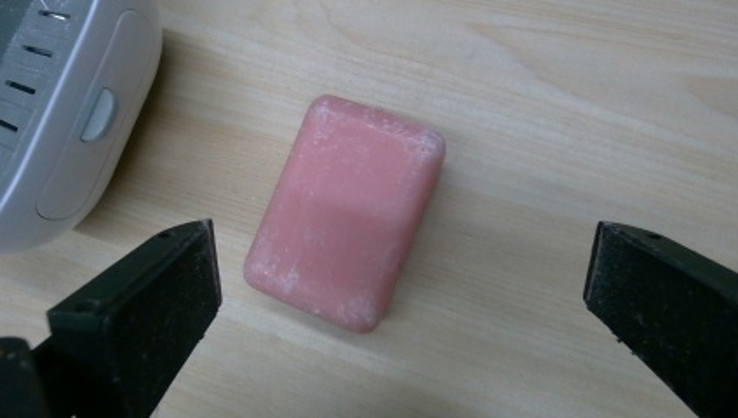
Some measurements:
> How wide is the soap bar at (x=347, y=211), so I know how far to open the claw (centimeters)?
5 cm
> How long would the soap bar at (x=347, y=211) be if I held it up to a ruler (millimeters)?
75 mm
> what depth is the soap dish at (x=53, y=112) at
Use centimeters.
12 cm
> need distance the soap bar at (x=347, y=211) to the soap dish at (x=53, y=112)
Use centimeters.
10 cm
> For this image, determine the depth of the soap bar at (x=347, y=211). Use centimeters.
13 cm
